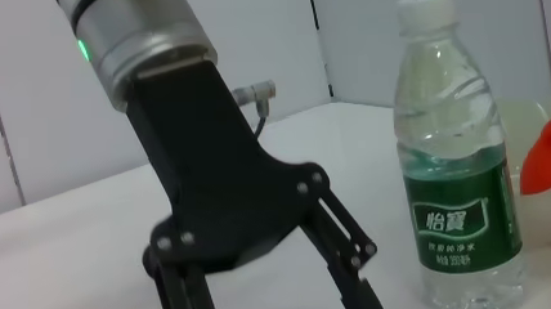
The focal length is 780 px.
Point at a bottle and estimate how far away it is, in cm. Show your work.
Location: (448, 122)
Endpoints: (401, 163), (505, 146)
Size in the image = √((505 − 401)² + (163 − 146)²) = 105 px
Physical size ≈ 5.8 cm
Depth = focal length × physical size / size in the image = 780 × 5.8 / 105 = 43.1 cm
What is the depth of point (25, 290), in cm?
59.8
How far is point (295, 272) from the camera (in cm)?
53.3
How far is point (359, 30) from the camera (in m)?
0.970
